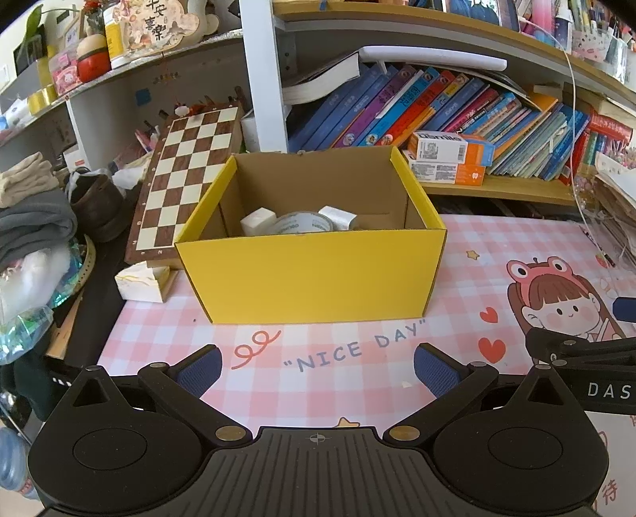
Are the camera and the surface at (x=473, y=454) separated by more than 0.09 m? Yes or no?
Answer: No.
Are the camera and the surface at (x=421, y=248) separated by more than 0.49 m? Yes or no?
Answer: No.
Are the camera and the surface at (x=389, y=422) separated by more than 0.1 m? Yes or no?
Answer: Yes.
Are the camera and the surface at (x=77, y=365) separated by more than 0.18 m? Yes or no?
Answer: Yes.
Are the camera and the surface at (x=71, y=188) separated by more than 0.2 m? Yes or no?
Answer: Yes.
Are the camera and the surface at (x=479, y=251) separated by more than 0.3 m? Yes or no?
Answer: Yes.
